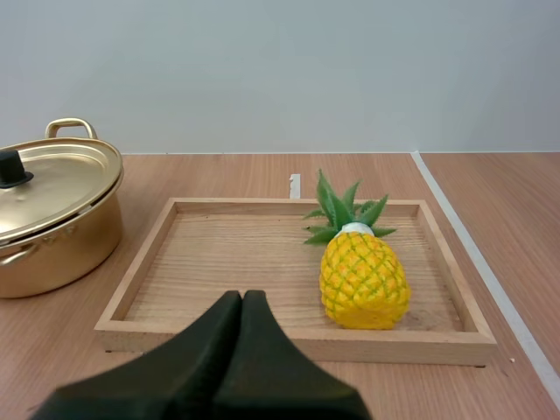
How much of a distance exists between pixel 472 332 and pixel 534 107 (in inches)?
13.68

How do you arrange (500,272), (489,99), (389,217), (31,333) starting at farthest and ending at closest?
(489,99) > (389,217) > (500,272) > (31,333)

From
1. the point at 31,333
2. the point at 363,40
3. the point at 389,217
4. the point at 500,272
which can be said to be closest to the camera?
the point at 31,333

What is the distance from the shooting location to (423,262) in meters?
0.29

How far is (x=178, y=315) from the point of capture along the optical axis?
9.87 inches

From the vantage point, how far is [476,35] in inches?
14.64

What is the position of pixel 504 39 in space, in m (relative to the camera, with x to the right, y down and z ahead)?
(0.248, -0.194, 0.374)

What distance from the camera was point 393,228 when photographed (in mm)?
298

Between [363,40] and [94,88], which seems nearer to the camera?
[363,40]

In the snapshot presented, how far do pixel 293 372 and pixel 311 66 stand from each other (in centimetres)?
39.9

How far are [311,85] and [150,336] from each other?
33.2cm

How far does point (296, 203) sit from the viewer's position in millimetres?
338

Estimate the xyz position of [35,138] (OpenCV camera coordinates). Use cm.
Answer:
(-35.7, -10.8, 48.5)

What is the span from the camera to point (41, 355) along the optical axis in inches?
9.30

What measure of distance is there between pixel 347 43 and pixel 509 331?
12.81 inches

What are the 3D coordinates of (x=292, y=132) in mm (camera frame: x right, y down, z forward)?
(14, -109, 459)

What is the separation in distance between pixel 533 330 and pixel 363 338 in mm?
132

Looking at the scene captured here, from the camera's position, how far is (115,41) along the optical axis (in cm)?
39.4

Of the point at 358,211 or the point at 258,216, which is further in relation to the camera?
the point at 258,216

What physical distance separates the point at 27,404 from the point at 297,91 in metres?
0.39

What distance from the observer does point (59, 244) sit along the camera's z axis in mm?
258

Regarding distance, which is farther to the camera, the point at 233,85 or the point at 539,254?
the point at 233,85

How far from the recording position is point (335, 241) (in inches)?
9.32
